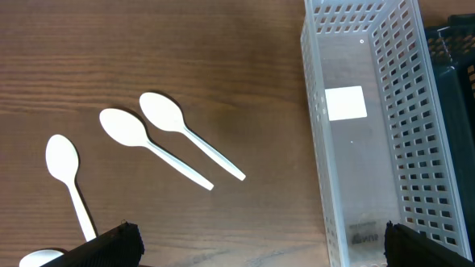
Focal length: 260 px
Prompt: I need to point straight at the black basket at pixel x=472, y=44. How much left/right, how much up/down?
(A) right by 27 cm, then up by 4 cm
(B) left by 27 cm, then down by 4 cm
(C) left by 27 cm, then up by 4 cm
(D) right by 27 cm, then down by 4 cm
Response: A

Prompt: I need to point straight at the white plastic spoon at pixel x=27, y=261. How much left/right, how much up/down?
(A) right by 28 cm, then up by 19 cm
(B) left by 28 cm, then down by 19 cm
(C) right by 28 cm, then down by 19 cm
(D) left by 28 cm, then up by 19 cm
Response: B

Prompt: If the hand keeps moving straight where it points, how far until the fingertips are level with the black basket at pixel x=472, y=44?
(A) 53 cm
(B) 28 cm
Response: B

Prompt: Guess how far the white plastic spoon at pixel x=27, y=261 is from the lens.
(A) 19 cm
(B) 31 cm
(C) 51 cm
Response: B

